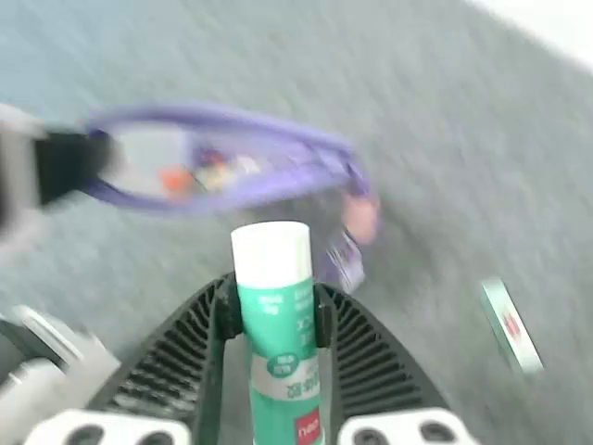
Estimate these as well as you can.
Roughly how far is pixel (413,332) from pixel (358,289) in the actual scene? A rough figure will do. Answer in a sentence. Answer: The 3D distance between pixel (413,332) and pixel (358,289) comes to 5 centimetres.
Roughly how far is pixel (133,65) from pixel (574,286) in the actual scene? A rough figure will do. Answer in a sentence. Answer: The 3D distance between pixel (133,65) and pixel (574,286) comes to 47 centimetres.
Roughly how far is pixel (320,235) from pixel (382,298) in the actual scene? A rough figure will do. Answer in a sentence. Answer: The 3D distance between pixel (320,235) and pixel (382,298) comes to 7 centimetres.
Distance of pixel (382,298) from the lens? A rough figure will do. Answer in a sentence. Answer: The scene depth at pixel (382,298) is 33 centimetres.
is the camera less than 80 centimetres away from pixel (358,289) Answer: Yes
